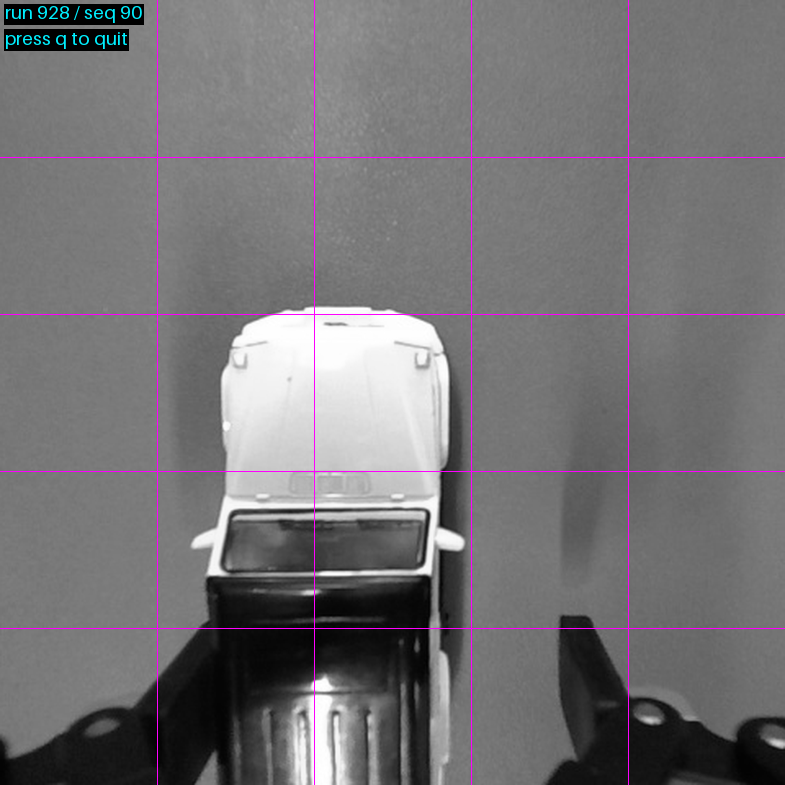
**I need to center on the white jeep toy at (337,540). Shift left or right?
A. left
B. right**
A

